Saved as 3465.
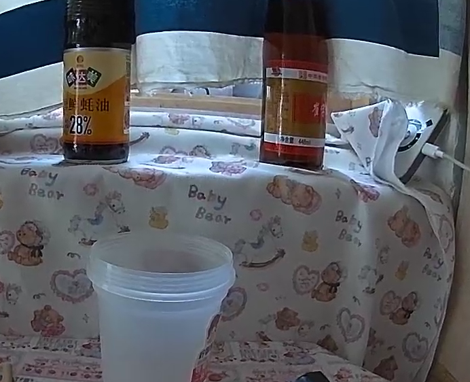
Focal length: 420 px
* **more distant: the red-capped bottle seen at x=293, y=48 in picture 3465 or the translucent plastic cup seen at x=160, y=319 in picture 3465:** The red-capped bottle.
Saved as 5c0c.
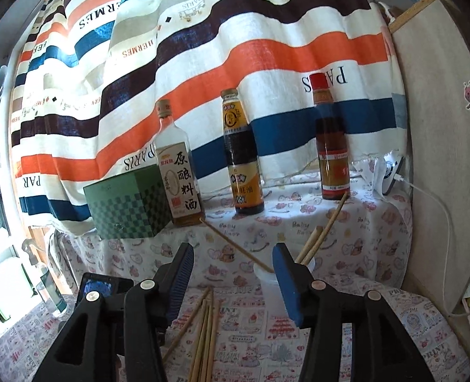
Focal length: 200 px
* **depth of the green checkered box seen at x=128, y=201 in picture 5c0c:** 33.9 cm.
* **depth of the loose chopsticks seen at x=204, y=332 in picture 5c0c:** 26.2 cm.
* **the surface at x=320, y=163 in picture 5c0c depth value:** 36.0 cm.
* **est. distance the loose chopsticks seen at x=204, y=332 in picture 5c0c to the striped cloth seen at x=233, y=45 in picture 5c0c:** 49.7 cm.
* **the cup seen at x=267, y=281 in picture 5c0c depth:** 26.0 cm.
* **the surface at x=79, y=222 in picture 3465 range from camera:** 30.6 cm.
